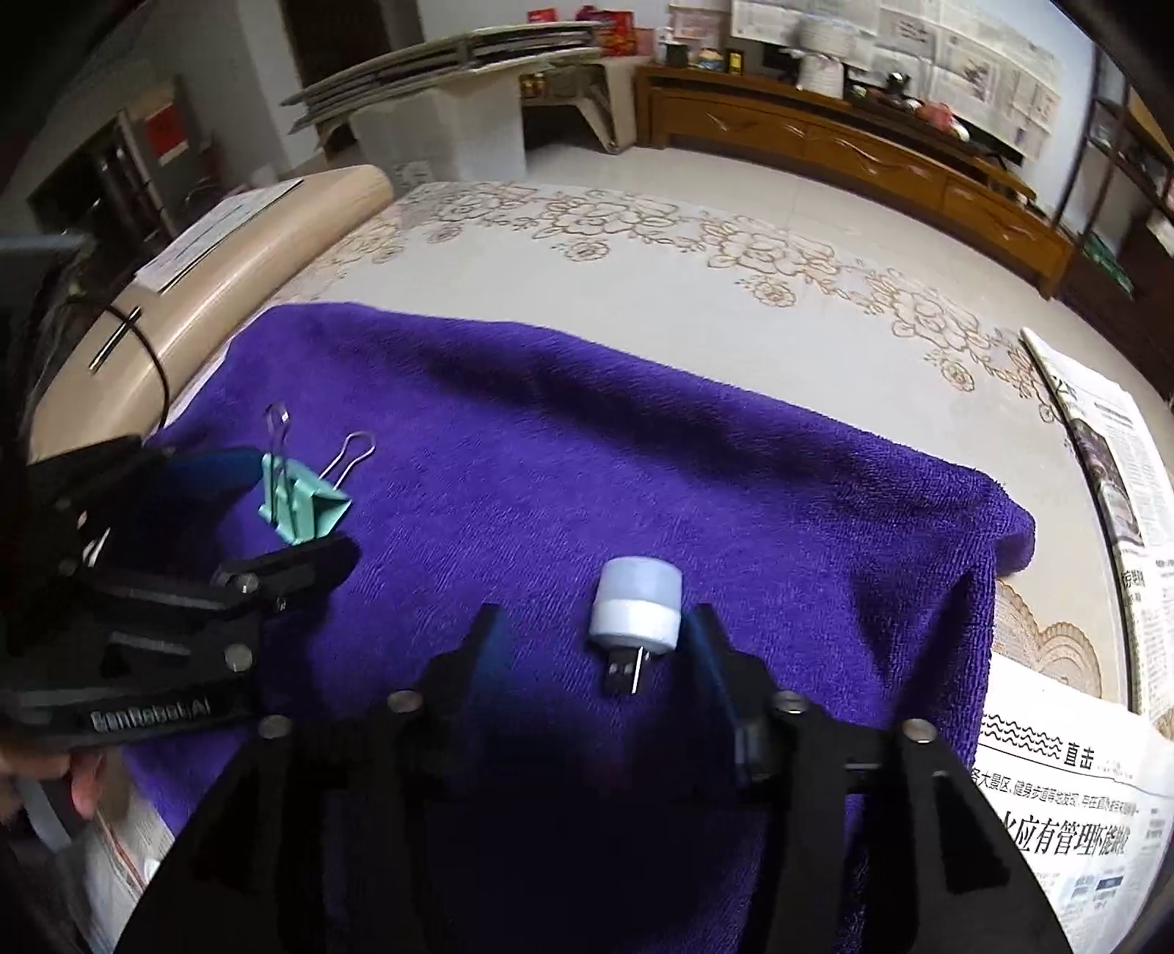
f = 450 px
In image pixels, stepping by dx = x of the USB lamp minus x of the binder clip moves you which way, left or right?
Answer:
Right
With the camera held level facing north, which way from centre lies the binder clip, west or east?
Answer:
West
